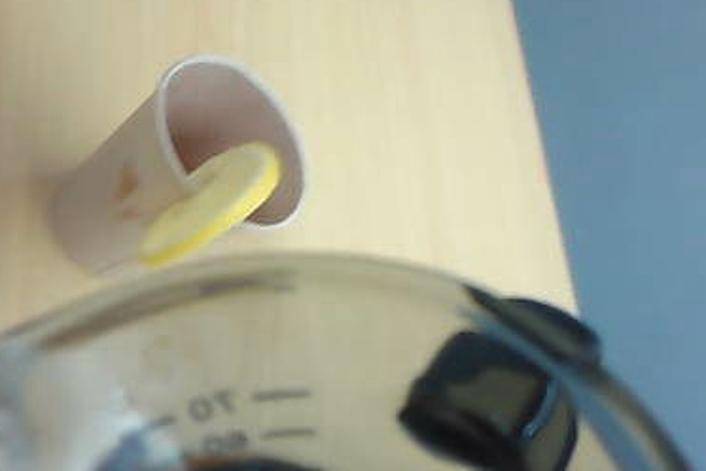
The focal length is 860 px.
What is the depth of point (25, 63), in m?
0.395
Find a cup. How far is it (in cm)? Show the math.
Location: (207, 108)
Opposite edges: (60, 187), (292, 126)
Size in pixels = sqrt((292 - 60)^2 + (187 - 126)^2) = 240 px
True size ≈ 10.3 cm
Depth = focal length * true size / size in pixels = 860 * 10.3 / 240 = 36.9 cm
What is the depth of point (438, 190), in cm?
63.0
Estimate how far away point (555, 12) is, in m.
2.216
